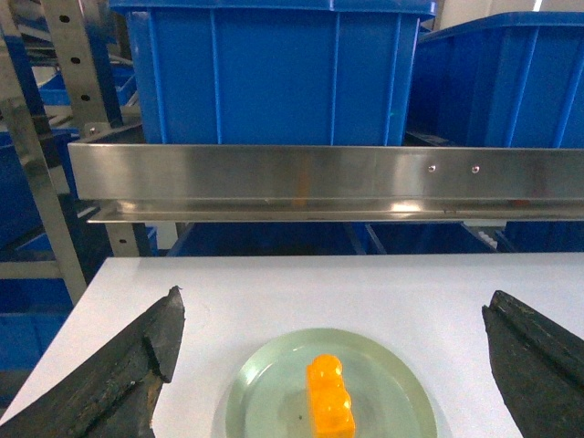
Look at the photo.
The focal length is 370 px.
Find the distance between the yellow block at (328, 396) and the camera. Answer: about 30.0 cm
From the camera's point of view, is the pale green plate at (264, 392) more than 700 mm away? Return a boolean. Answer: false
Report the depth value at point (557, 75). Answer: about 43.5 cm
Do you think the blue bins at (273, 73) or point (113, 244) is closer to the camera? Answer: the blue bins at (273, 73)
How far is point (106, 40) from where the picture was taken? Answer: about 52.5 cm
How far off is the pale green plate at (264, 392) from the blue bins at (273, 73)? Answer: about 33.5 cm
